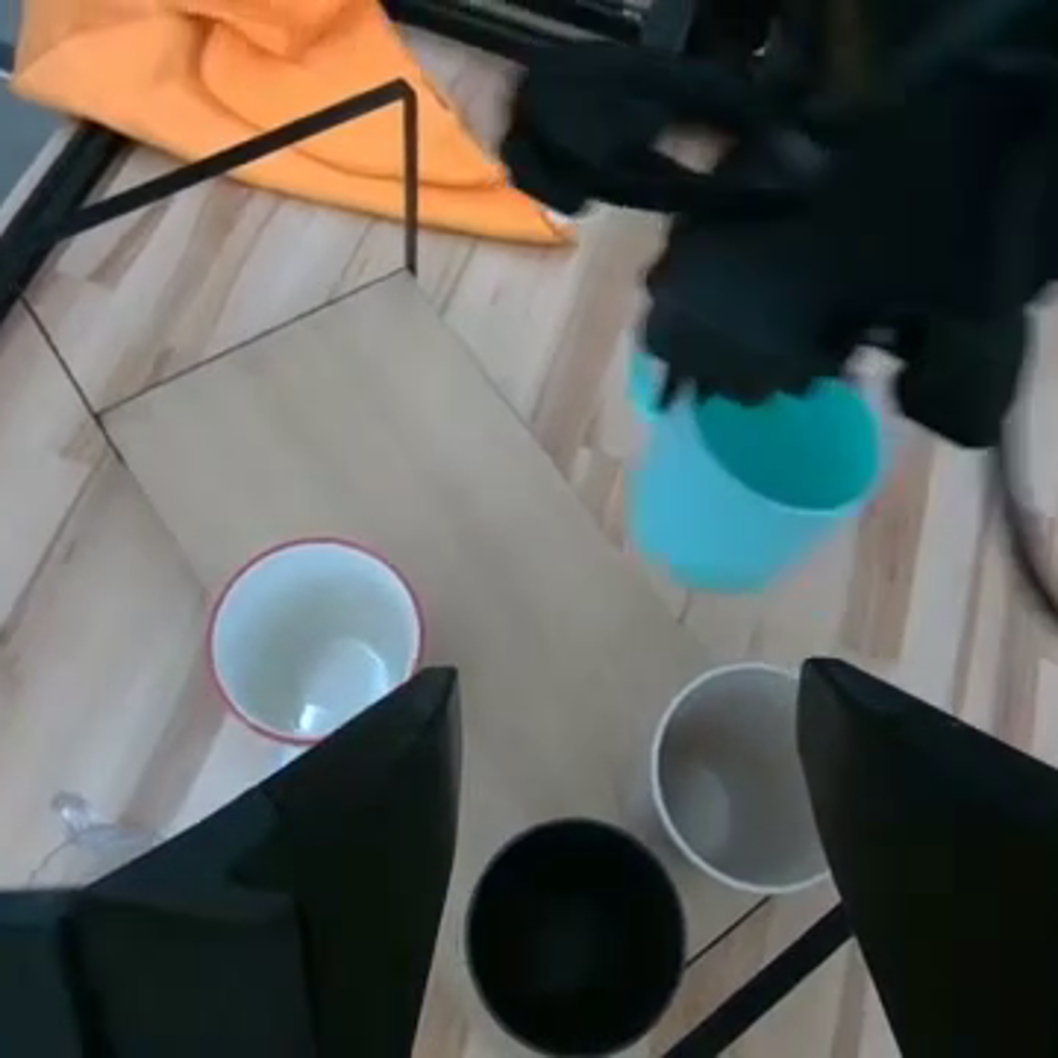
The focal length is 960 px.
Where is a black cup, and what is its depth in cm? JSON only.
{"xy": [577, 921], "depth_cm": 35.3}
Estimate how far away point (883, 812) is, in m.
0.085
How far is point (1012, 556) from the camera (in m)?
0.605
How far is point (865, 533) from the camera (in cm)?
59.8
